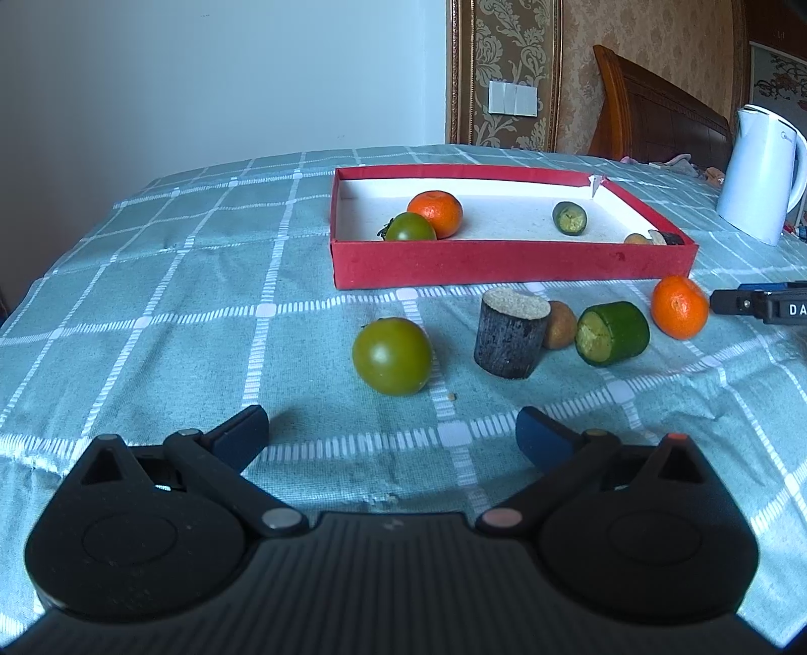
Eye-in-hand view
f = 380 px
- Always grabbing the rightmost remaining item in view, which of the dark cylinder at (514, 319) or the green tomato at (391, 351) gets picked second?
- the green tomato
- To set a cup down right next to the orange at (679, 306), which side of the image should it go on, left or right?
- right
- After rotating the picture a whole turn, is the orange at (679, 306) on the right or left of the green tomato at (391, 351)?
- right
